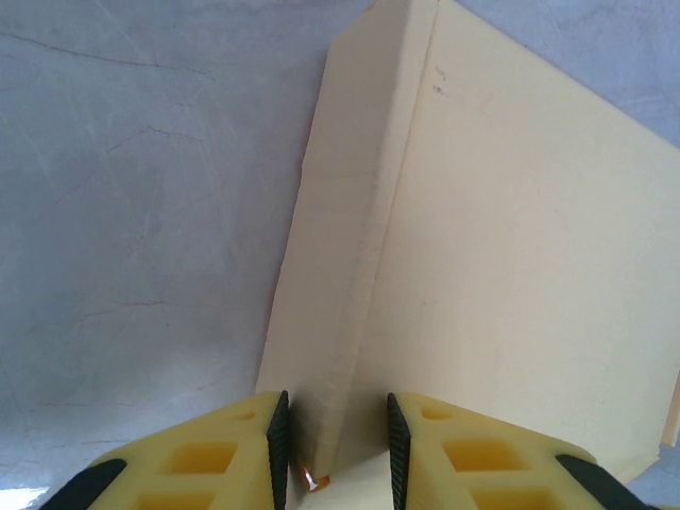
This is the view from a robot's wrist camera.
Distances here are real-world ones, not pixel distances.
### What's the distance between the spot at pixel (x=197, y=232) and the spot at pixel (x=575, y=33)?
about 169 millimetres

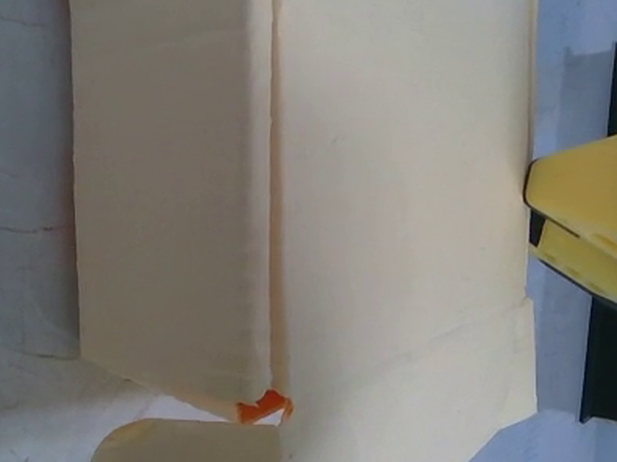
### What's the distance between the spot at pixel (x=303, y=78) and the spot at pixel (x=366, y=312)?
about 43 millimetres

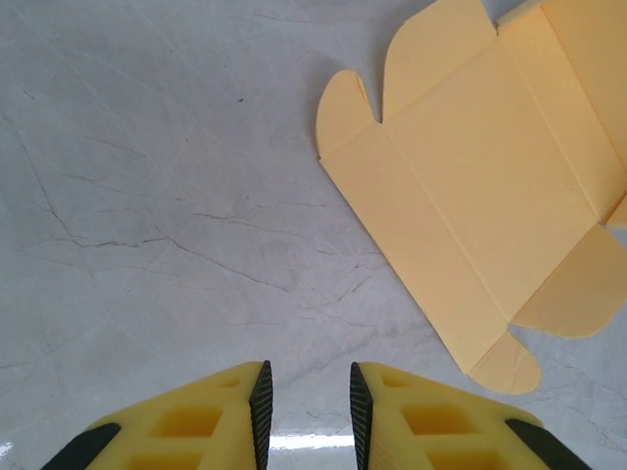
### What's the distance between the spot at pixel (x=108, y=300) and the spot at pixel (x=609, y=440)?
about 324 millimetres

